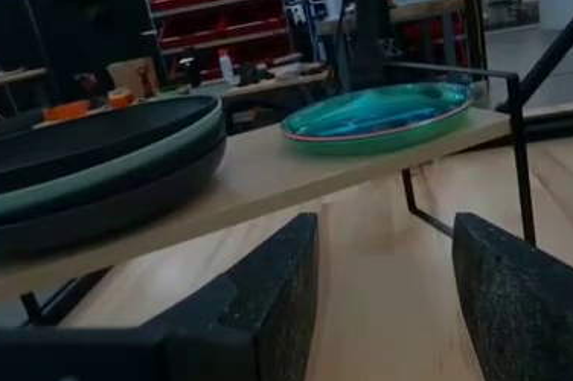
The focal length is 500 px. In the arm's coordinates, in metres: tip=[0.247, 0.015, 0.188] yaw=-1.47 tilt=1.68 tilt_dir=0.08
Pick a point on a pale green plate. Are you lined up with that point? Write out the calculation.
Pale green plate: at (87, 185)
Spot straight below the gripper: below the picture
Gap right in the picture ≈ -0.150 m
Gap up in the picture ≈ 0.143 m
Picture right, in the arm's axes = (cos(yaw), sin(yaw)) = (cos(-1.47), sin(-1.47)) = (0.101, -0.995)
Picture up, in the arm's axes = (-sin(yaw), cos(yaw)) = (0.995, 0.101)
Move = gap right * picture right + gap up * picture up = -0.150 * (0.101, -0.995) + 0.143 * (0.995, 0.101) = (0.127, 0.164) m
Target = tip + move = (0.247, 0.015) + (0.127, 0.164) = (0.374, 0.179) m
Length of the move = sqrt(0.127^2 + 0.164^2) = 0.207 m
Lined up (within 0.02 m)? 0.207 >= 0.02, so no
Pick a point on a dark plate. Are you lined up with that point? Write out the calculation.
Dark plate: at (58, 144)
Spot straight below the gripper: below the picture
Gap right in the picture ≈ -0.234 m
Gap up in the picture ≈ 0.262 m
Picture right, in the arm's axes = (cos(yaw), sin(yaw)) = (cos(-1.47), sin(-1.47)) = (0.101, -0.995)
Picture up, in the arm's axes = (-sin(yaw), cos(yaw)) = (0.995, 0.101)
Move = gap right * picture right + gap up * picture up = -0.234 * (0.101, -0.995) + 0.262 * (0.995, 0.101) = (0.237, 0.259) m
Target = tip + move = (0.247, 0.015) + (0.237, 0.259) = (0.484, 0.274) m
Length of the move = sqrt(0.237^2 + 0.259^2) = 0.351 m
Lined up (within 0.02 m)? 0.351 >= 0.02, so no
